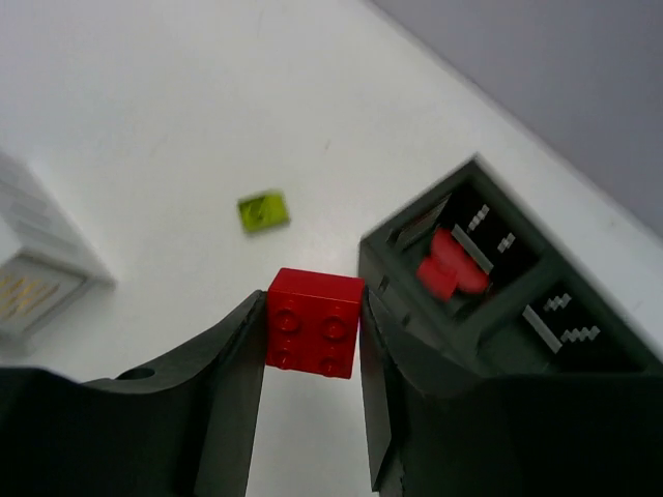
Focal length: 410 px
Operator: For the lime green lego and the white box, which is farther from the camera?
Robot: the lime green lego
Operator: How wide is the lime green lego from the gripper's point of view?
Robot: 1.8 inches
